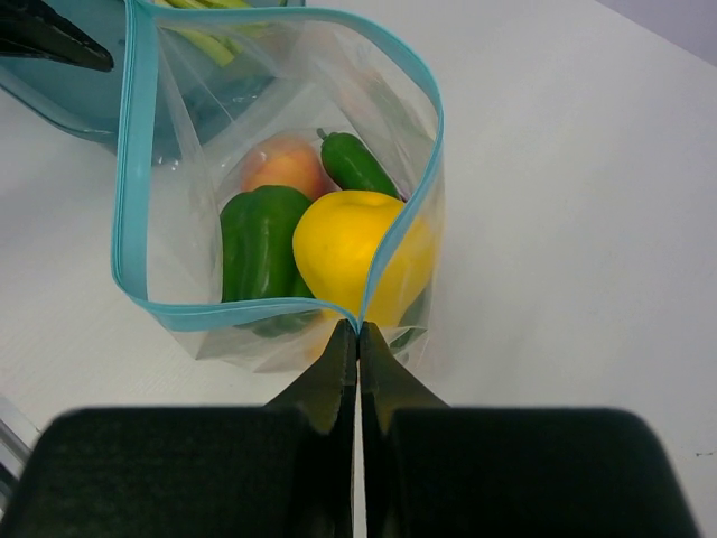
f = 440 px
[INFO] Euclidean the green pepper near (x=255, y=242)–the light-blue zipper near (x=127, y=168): 8.3 centimetres
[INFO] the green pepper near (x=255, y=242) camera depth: 25.1 centimetres
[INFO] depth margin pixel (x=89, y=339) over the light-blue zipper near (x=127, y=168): 15.1 centimetres
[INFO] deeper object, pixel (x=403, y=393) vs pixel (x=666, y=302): pixel (x=666, y=302)
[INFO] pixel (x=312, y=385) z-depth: 9.1 centimetres
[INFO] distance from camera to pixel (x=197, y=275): 35.7 centimetres
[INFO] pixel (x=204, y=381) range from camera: 32.8 centimetres
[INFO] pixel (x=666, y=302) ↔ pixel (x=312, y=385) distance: 40.0 centimetres
